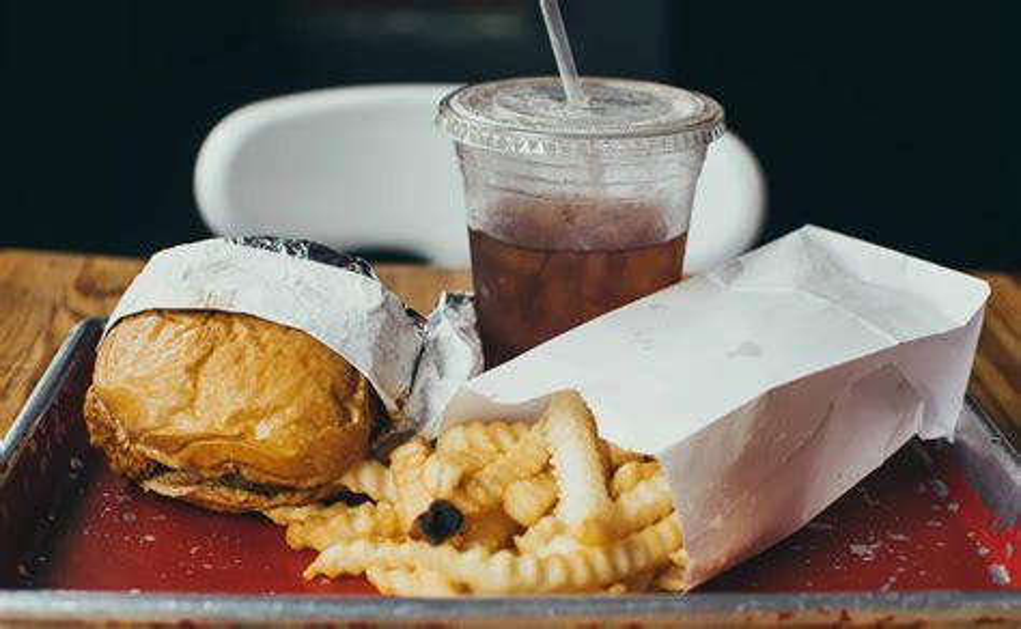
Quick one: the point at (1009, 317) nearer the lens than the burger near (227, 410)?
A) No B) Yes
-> A
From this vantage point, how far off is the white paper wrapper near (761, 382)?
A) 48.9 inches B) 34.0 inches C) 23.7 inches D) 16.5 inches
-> C
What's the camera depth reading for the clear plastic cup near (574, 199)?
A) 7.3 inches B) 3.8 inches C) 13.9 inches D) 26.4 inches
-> D
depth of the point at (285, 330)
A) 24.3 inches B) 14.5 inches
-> A
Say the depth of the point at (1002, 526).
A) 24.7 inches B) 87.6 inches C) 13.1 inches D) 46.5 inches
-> A
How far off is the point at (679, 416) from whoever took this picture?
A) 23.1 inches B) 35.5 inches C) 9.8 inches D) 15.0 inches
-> A
